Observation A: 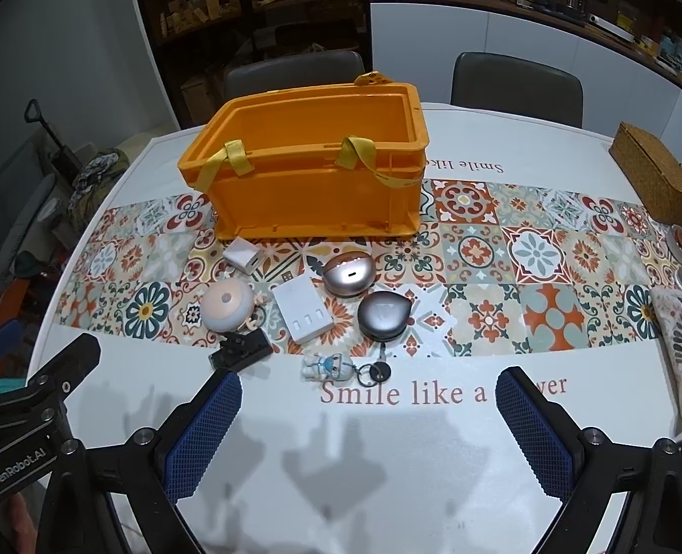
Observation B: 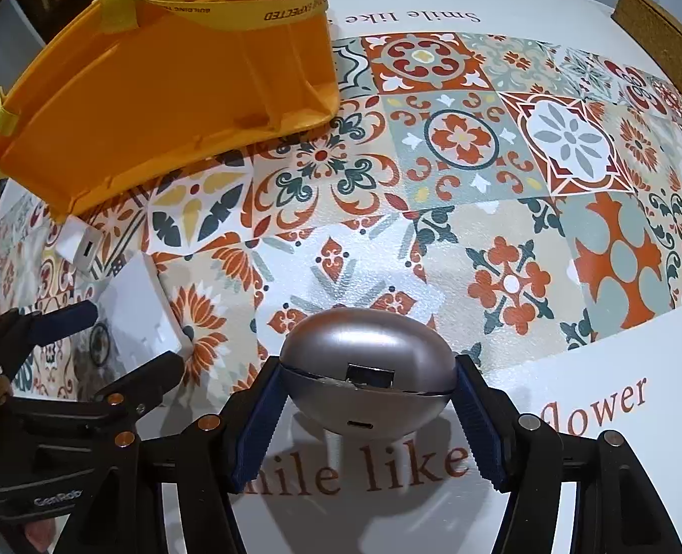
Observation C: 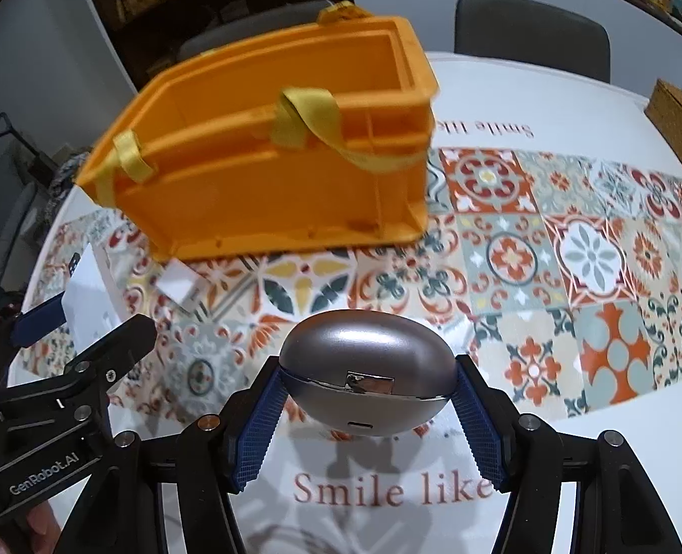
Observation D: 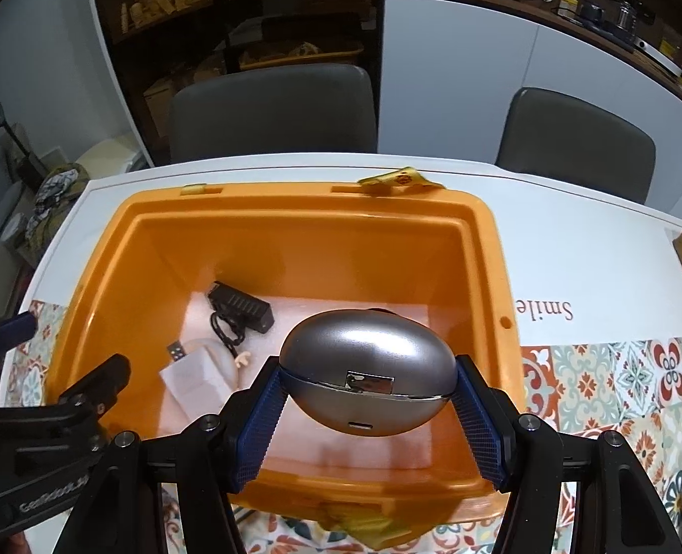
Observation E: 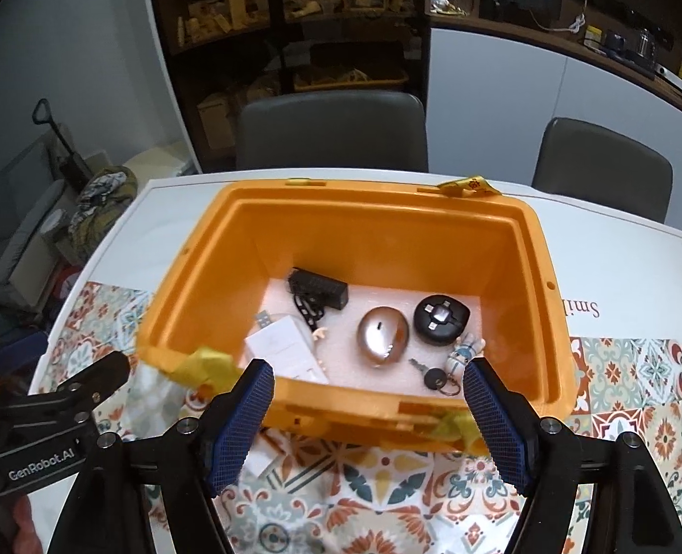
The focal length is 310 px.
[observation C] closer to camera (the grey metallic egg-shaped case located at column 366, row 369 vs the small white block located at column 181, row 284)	The grey metallic egg-shaped case
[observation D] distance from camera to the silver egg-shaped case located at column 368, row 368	0.096m
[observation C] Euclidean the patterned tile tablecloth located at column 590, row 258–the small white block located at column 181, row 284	0.391m
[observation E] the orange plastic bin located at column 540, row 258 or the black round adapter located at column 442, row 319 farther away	The black round adapter
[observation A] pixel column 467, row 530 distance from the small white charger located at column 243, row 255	0.408m
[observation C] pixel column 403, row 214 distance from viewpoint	0.249m
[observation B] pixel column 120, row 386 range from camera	0.096m
